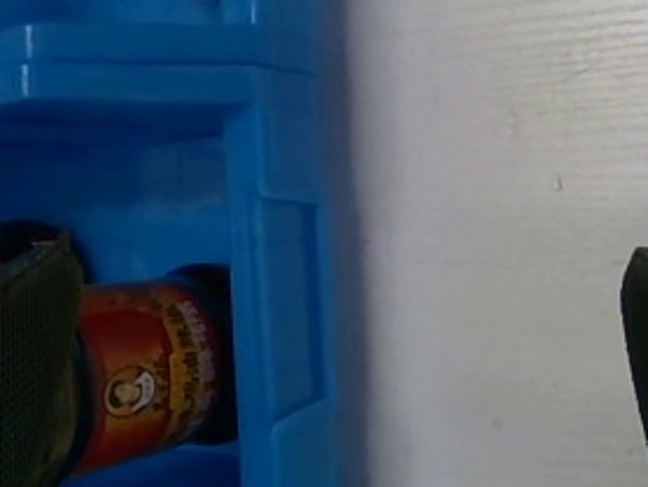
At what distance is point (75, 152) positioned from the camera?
412 millimetres

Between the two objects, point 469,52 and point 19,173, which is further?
point 19,173

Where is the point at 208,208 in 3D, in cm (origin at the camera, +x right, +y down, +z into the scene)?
(-4.5, -1.5, 36.8)

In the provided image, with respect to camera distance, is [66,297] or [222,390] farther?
[222,390]

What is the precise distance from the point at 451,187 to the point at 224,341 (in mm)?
91

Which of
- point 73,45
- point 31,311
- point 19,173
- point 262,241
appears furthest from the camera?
point 19,173

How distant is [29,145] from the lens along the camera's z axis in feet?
1.305

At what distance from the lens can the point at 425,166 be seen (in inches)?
12.26

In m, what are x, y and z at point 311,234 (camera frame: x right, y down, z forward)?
(-0.004, -0.004, 0.302)

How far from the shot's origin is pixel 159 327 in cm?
29.3

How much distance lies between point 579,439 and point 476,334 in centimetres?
4.6

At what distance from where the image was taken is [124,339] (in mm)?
281

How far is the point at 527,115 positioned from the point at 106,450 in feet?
0.537

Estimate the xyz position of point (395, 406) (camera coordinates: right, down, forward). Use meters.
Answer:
(0.025, 0.056, 0.323)

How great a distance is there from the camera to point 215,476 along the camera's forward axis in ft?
1.141

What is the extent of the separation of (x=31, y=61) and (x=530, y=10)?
15.3 centimetres

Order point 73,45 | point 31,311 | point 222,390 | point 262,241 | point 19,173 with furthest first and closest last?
1. point 19,173
2. point 222,390
3. point 262,241
4. point 73,45
5. point 31,311

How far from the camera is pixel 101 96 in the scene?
0.264m

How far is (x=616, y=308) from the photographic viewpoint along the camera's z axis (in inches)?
10.79

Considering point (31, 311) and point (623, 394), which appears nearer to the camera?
point (31, 311)

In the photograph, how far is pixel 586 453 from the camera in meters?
0.282

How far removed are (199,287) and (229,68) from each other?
0.082 meters

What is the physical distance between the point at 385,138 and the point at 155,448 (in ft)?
0.419
